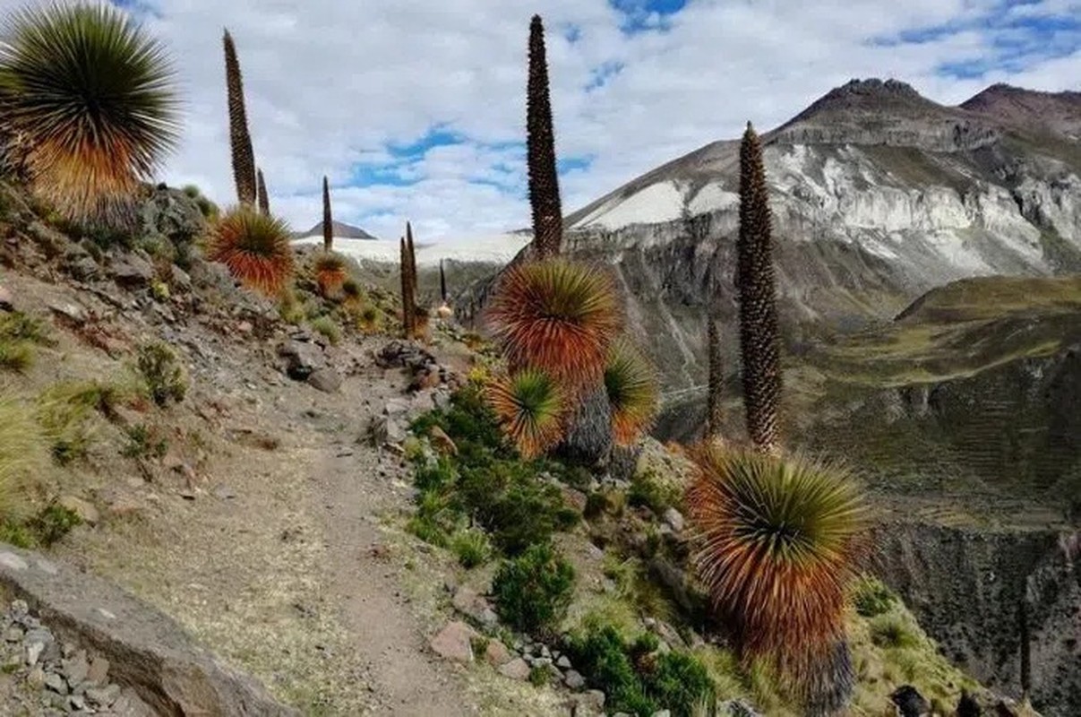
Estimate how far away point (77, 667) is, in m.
4.93
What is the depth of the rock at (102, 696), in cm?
489.8
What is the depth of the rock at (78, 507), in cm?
730.5
